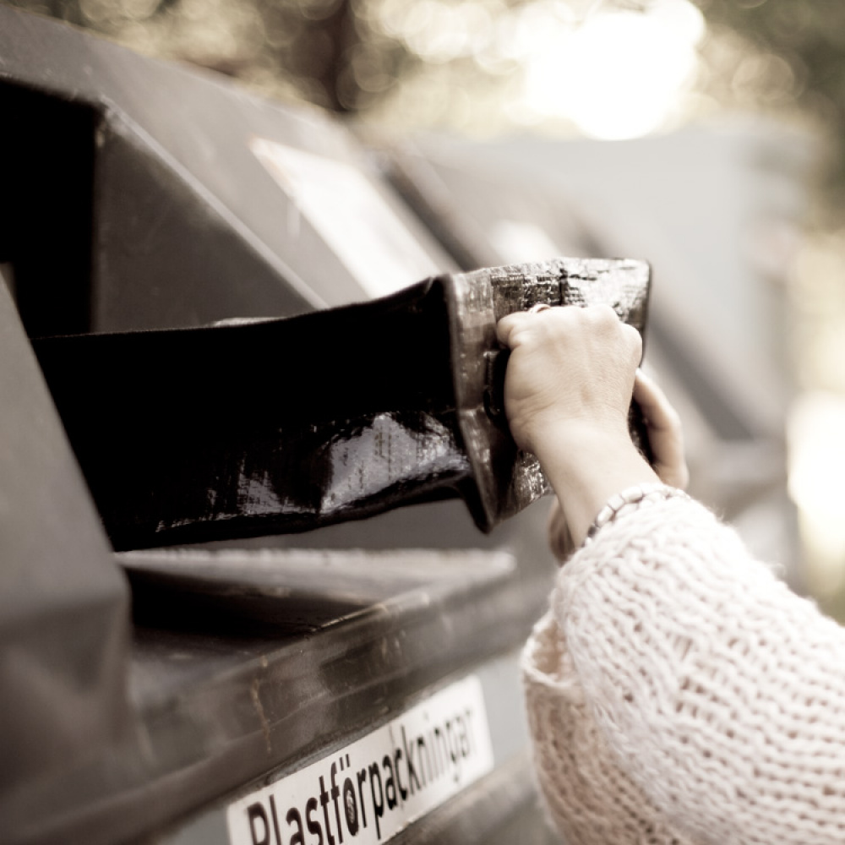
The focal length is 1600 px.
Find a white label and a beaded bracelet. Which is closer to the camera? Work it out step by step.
White label: pixel (346, 219), depth ≈ 144.5 cm
Beaded bracelet: pixel (631, 504), depth ≈ 89.9 cm
Comparison: 89.9 < 144.5
Closer to the camera: beaded bracelet
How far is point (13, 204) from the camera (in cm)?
113.3
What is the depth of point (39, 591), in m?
0.705
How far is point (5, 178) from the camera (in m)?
1.118
